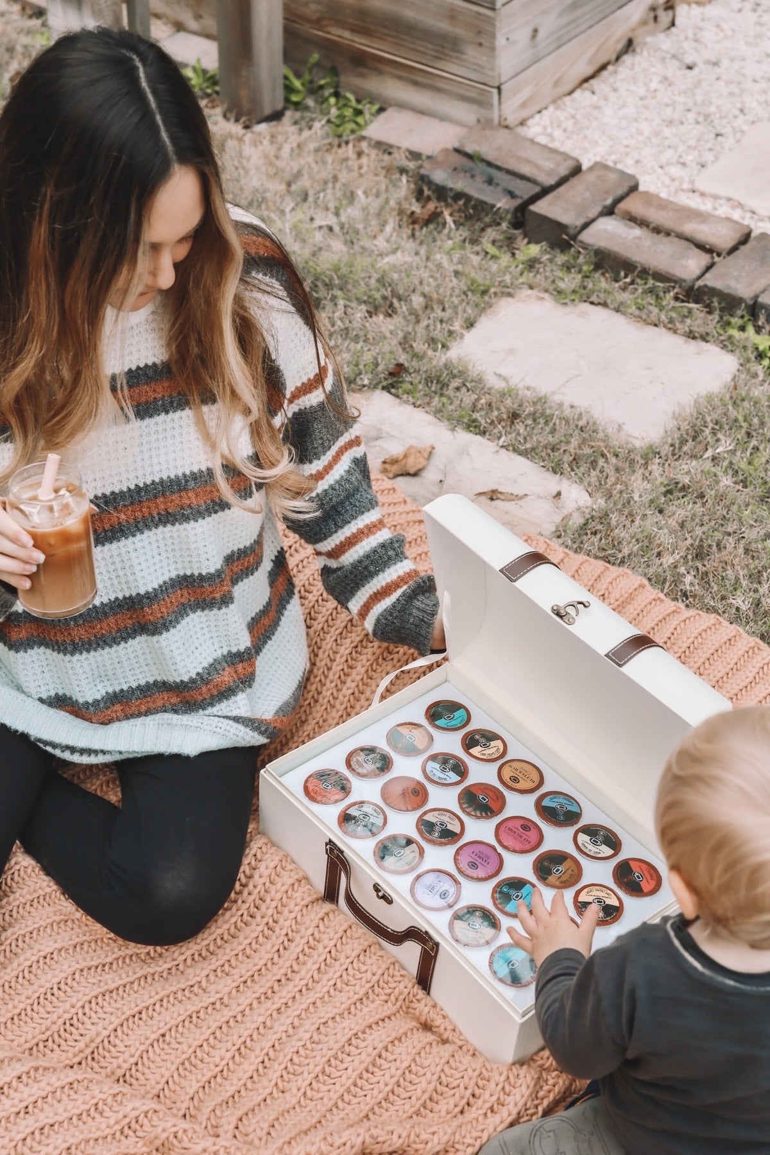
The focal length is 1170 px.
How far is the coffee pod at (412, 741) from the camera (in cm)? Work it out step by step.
Edges: (385, 738), (433, 738)
Real size ≈ 6.7 cm
Size in the image = 433 - 385 = 48 px
Depth = focal length * real size / size in the image = 1170 * 6.7 / 48 = 163.3 cm
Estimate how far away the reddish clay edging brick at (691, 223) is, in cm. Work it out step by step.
Edges: (625, 197), (741, 244)
Real size ≈ 32.1 cm
Size in the image = sqrt((741 - 625)^2 + (244 - 197)^2) = 125 px
Depth = focal length * real size / size in the image = 1170 * 32.1 / 125 = 300.5 cm
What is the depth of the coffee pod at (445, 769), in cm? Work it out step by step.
Edges: (421, 769), (468, 769)
Real size ≈ 6.4 cm
Size in the image = 468 - 421 = 47 px
Depth = focal length * real size / size in the image = 1170 * 6.4 / 47 = 159.3 cm
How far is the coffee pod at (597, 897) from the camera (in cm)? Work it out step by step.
Edges: (573, 904), (623, 904)
Real size ≈ 6.3 cm
Size in the image = 623 - 573 = 50 px
Depth = focal length * real size / size in the image = 1170 * 6.3 / 50 = 147.4 cm
